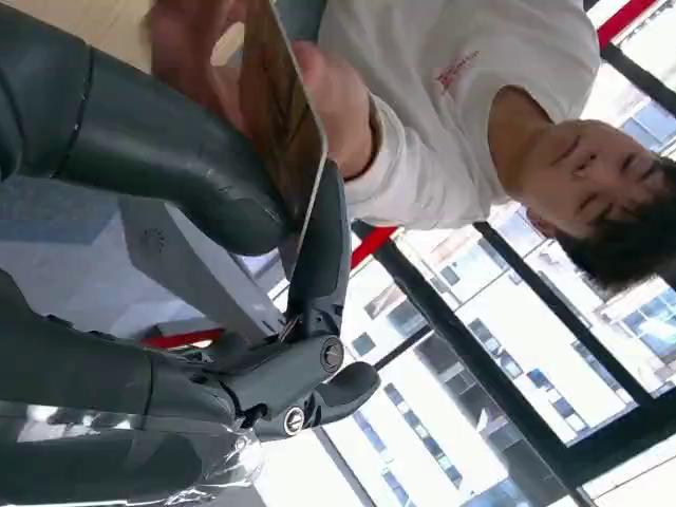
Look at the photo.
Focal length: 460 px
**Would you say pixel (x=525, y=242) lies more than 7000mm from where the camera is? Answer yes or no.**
no

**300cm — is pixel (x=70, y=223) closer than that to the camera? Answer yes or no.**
yes

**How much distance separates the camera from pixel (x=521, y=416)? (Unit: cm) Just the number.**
319.0

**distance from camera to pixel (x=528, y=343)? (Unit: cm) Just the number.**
326.8

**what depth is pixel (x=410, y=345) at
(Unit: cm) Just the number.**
369.7

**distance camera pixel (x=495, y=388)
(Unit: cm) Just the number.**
327.7

